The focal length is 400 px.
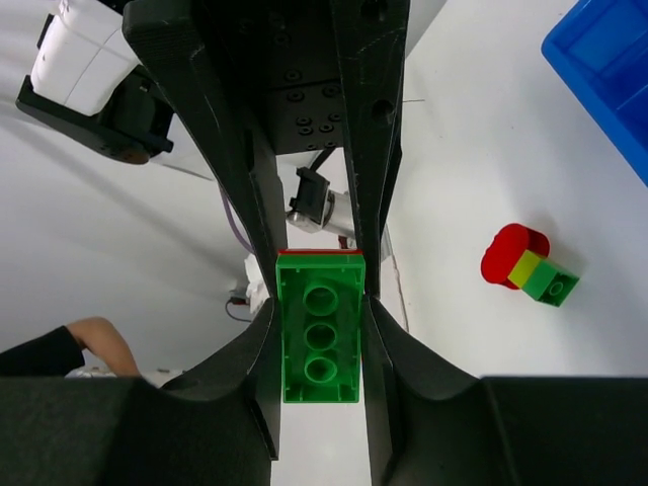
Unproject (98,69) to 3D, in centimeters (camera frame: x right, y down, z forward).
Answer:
(-17.8, -13.7, 30.1)

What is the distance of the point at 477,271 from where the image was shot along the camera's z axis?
0.44 m

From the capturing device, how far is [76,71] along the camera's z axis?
1.011 ft

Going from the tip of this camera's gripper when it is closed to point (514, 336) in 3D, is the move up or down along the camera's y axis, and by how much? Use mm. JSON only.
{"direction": "down", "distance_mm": 63}

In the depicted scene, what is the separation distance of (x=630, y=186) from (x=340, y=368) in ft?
1.00

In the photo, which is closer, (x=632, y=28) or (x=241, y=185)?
(x=241, y=185)

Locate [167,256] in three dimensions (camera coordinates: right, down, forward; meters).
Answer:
(-0.559, 0.030, 1.356)

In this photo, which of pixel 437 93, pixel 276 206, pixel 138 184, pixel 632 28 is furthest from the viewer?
pixel 138 184

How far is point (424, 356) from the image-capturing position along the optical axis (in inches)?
3.48

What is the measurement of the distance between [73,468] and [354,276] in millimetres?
117

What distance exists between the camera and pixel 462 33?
57.3 cm

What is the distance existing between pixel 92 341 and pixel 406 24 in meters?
1.07

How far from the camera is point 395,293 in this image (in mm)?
557

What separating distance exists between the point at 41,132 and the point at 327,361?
108.0cm

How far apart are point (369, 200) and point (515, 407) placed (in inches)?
4.82

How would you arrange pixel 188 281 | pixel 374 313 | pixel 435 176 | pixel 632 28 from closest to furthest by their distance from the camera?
pixel 374 313 < pixel 632 28 < pixel 435 176 < pixel 188 281

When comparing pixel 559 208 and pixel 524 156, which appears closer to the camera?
pixel 559 208

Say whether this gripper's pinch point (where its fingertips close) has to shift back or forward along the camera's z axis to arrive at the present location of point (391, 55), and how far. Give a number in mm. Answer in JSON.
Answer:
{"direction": "back", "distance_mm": 27}

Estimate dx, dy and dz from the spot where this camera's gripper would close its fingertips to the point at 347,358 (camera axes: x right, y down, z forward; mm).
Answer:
(9, 22, 9)

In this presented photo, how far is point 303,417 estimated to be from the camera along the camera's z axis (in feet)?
2.31

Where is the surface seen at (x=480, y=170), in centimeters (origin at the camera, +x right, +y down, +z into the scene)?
(17.8, -9.2, 47.4)

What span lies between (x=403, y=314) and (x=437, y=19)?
0.48 meters

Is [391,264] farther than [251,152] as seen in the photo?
Yes

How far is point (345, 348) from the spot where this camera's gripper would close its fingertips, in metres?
0.02

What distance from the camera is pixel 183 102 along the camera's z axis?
0.13m

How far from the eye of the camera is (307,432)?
678 millimetres

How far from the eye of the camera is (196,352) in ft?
6.35
